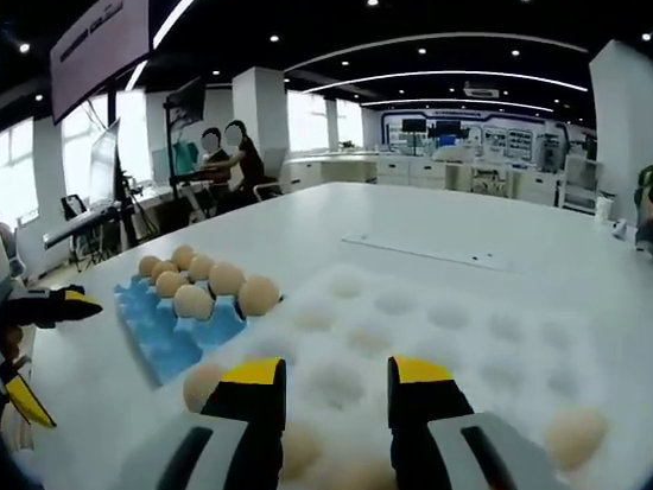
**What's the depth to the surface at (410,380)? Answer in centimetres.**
approx. 8.3 centimeters

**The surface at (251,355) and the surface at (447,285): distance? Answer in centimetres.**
approx. 24.5 centimeters

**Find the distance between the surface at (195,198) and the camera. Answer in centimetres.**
approx. 200.4 centimeters

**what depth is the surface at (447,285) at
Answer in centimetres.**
approx. 29.1 centimeters

